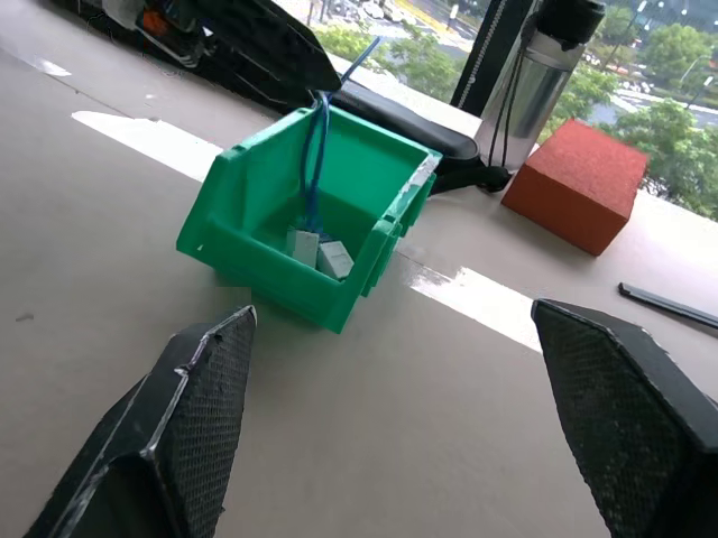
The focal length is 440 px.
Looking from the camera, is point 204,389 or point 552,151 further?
point 552,151

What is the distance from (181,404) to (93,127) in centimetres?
43.6

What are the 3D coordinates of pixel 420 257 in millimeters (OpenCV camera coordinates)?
(58, -10, 387)

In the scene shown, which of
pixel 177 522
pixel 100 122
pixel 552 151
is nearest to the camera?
pixel 177 522

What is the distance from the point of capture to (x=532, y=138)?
0.54 metres

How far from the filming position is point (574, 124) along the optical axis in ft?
2.11

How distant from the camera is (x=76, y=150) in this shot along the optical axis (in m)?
0.38

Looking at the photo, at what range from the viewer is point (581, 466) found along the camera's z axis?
8.1 centimetres

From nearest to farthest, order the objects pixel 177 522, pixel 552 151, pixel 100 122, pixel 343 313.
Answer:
pixel 177 522
pixel 343 313
pixel 100 122
pixel 552 151

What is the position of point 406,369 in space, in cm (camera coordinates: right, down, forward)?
(3.5, 6.5, 28.9)

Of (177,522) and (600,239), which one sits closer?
(177,522)

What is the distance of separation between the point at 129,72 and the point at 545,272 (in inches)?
20.13

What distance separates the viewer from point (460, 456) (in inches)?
9.85

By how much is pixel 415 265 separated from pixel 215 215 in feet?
0.58

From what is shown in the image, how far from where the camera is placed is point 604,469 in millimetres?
74

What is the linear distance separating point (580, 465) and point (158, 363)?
77 millimetres

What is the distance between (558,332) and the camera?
92 millimetres

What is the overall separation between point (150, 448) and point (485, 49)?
2.948 ft

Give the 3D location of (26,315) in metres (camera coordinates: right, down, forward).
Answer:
(-0.186, 0.026, 0.250)

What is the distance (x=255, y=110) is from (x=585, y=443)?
51.9 centimetres

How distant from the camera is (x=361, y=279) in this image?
0.840ft

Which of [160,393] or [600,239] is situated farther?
[600,239]

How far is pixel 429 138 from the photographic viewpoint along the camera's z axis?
54.2cm
